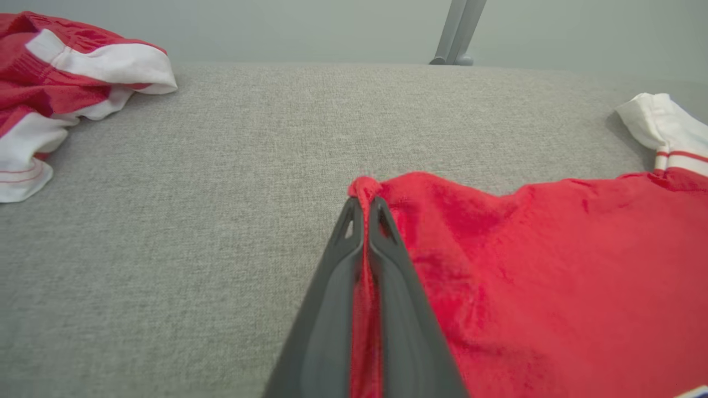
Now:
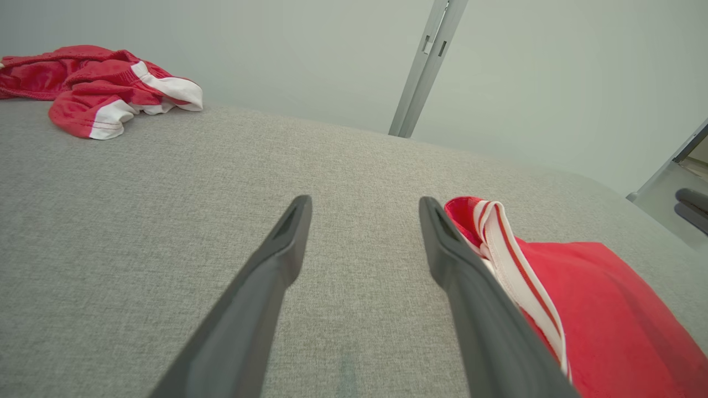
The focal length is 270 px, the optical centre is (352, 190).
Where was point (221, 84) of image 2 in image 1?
[207, 25]
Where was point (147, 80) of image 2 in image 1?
[66, 63]
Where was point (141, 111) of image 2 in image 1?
[82, 118]
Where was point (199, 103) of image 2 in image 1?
[168, 78]
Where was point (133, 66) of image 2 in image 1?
[31, 43]
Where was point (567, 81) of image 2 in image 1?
out of view
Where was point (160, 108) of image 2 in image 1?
[107, 106]
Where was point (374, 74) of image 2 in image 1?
out of view
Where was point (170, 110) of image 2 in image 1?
[128, 103]
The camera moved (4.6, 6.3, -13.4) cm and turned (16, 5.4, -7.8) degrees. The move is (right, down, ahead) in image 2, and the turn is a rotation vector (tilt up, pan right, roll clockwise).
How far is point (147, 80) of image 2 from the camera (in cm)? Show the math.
Match in image 1: (66, 63)
Lens distortion: too large to triangulate
Estimated depth: about 29.0 cm
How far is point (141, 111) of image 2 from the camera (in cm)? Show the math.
Match in image 1: (82, 118)
Lens distortion: too large to triangulate
Estimated depth: about 30.8 cm
